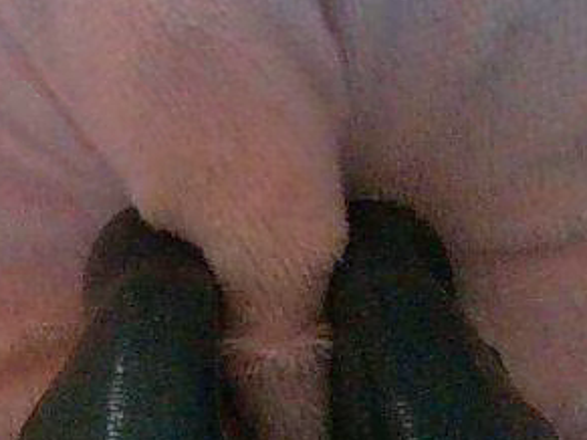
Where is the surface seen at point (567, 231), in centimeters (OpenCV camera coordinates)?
(2.8, 0.1, 8.9)

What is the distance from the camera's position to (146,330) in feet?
0.22

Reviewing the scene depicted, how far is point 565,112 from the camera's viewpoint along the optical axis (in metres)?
0.08

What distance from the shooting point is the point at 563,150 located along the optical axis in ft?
0.28

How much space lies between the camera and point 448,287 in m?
0.09

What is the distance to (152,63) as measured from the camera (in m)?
0.08

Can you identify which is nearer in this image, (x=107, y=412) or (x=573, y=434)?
(x=107, y=412)

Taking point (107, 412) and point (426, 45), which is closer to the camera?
point (107, 412)

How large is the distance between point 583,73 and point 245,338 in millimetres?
41

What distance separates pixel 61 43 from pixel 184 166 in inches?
0.78

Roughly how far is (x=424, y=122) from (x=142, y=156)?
0.03 m

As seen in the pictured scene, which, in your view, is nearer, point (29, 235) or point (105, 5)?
point (105, 5)

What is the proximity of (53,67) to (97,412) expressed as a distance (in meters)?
0.04

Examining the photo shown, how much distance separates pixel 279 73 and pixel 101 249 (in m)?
0.03

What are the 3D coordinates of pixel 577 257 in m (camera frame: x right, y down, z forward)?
(0.029, 0.004, 0.089)

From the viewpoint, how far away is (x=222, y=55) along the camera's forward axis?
7.5 cm

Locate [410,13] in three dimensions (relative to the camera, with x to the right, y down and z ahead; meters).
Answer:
(0.011, -0.020, 0.081)

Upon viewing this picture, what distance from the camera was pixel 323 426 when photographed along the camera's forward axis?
76 millimetres

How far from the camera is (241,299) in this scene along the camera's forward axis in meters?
0.08

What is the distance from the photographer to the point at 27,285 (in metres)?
0.10

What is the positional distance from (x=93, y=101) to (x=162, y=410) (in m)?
0.03
